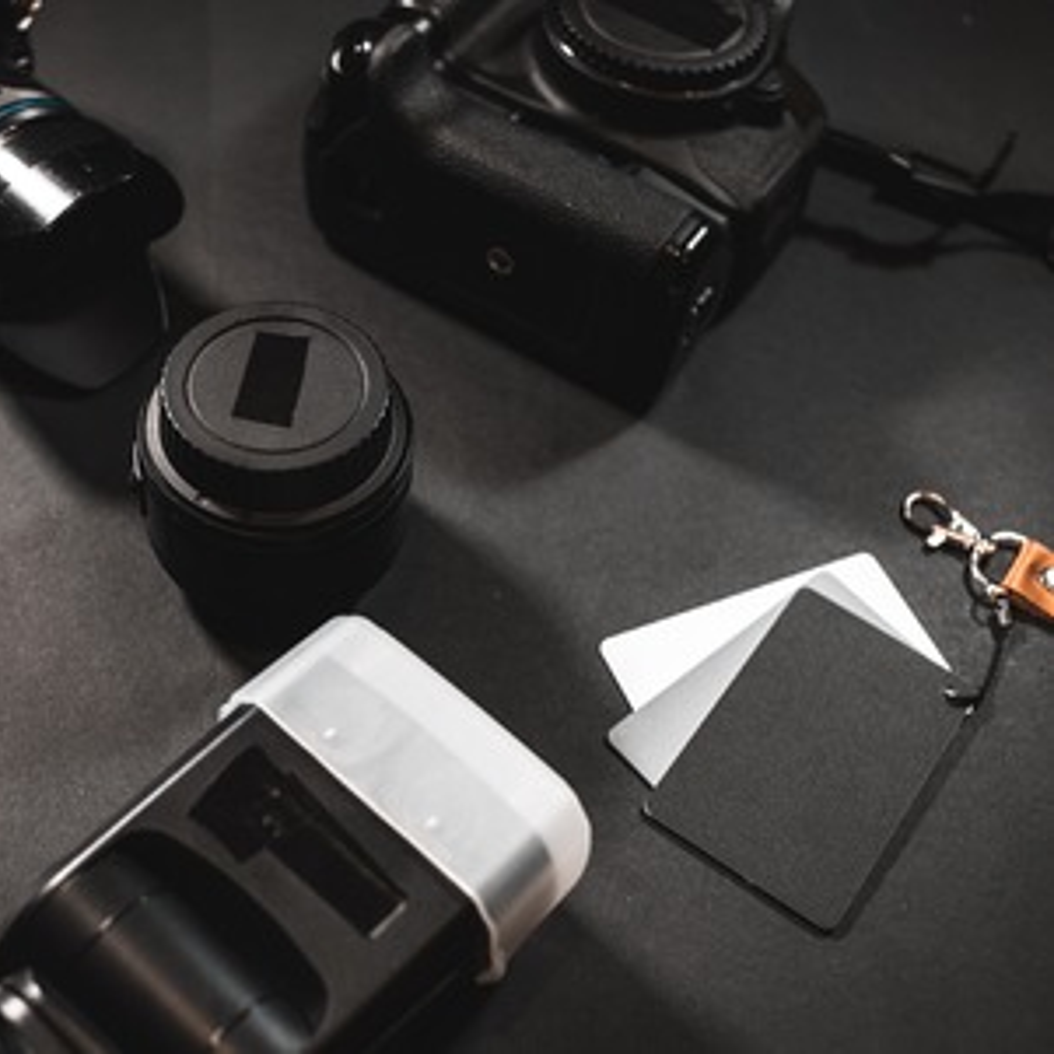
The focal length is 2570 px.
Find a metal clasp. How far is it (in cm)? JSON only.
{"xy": [961, 537], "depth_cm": 77.0}
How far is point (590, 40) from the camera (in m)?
0.772
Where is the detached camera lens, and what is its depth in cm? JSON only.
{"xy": [274, 467], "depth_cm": 69.6}
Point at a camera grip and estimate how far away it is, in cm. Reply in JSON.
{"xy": [512, 218], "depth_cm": 77.9}
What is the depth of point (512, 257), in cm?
78.9
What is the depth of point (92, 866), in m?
0.645
